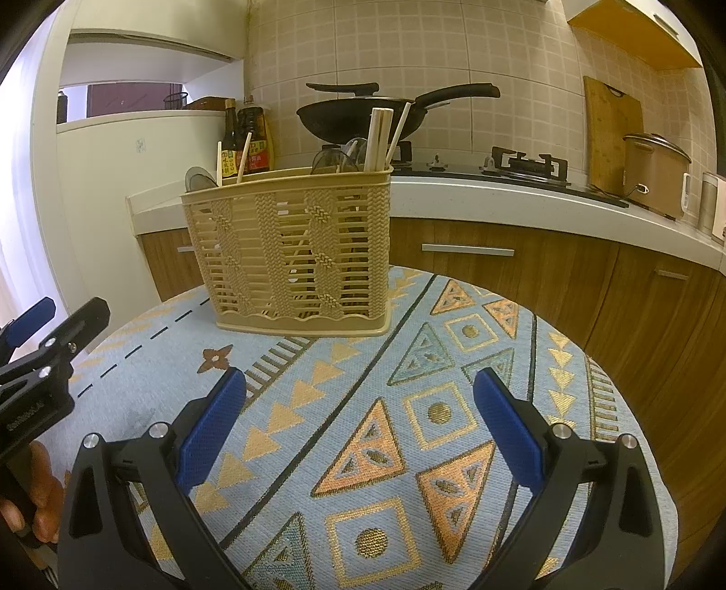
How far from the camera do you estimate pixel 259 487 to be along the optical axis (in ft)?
0.439

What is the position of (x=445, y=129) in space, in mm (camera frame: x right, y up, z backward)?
(279, 559, -796)

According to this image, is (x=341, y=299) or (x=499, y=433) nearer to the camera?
(x=499, y=433)

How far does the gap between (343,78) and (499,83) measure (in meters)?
0.543

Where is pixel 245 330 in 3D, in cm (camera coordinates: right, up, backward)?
(-12.0, -3.6, -26.7)

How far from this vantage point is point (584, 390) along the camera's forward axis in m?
0.175

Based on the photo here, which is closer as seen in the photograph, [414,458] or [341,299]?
[414,458]

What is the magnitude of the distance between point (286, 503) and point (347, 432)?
65 millimetres

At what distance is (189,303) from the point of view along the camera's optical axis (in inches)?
12.66

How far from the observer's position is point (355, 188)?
19.2 cm

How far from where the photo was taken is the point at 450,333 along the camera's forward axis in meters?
0.257

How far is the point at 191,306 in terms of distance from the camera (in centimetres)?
31.5

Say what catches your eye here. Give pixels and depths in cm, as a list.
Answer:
- utensil basket [295,254]: 22.2 cm
- patterned tablecloth [409,432]: 17.0 cm

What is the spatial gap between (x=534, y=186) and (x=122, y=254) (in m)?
0.857

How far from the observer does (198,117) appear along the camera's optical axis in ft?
2.018

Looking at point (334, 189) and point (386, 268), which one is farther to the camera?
point (386, 268)

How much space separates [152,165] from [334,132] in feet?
1.543

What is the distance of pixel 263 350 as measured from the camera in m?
0.245
